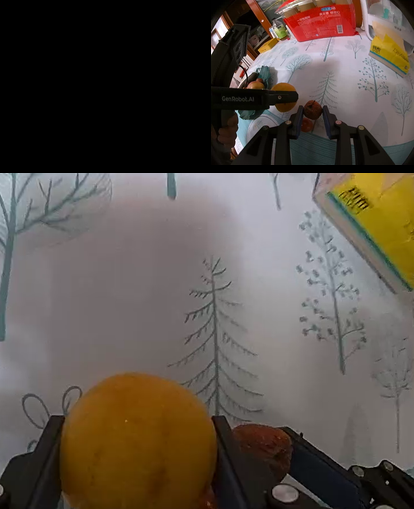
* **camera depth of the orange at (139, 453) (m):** 0.09
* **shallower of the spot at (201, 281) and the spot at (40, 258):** spot at (40, 258)
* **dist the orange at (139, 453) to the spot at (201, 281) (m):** 0.12
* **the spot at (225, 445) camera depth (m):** 0.10
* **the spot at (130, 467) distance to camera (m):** 0.09
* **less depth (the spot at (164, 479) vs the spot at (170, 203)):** spot at (164, 479)
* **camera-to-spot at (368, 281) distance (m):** 0.30
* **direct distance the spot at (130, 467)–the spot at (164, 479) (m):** 0.01
